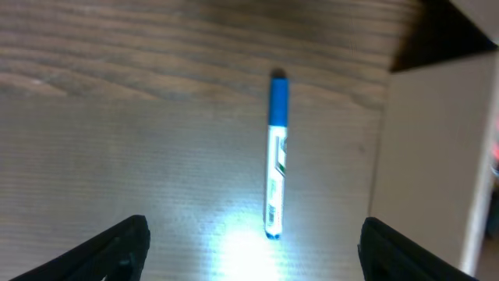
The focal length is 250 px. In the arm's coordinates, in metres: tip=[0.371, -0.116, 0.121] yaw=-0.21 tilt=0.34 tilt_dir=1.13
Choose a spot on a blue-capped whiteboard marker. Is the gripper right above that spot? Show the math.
Blue-capped whiteboard marker: pixel (279, 90)
Where the gripper would land: (238, 160)
Offset right in the image ≈ 0.033 m
Offset up in the image ≈ 0.060 m
Image right, in the arm's axes = (cos(yaw), sin(yaw)) = (cos(-0.21), sin(-0.21)) = (0.978, -0.208)
Image up, in the arm's axes = (-sin(yaw), cos(yaw)) = (0.208, 0.978)
Move = offset right × image right + offset up × image up = 0.033 × (0.978, -0.208) + 0.060 × (0.208, 0.978) = (0.045, 0.052) m
Goal = tip + move = (0.371, -0.116) + (0.045, 0.052) = (0.416, -0.064) m
Length of the move = √(0.045² + 0.052²) = 0.069 m
Lined up (within 0.02 m)? 0.069 ≥ 0.02, so no
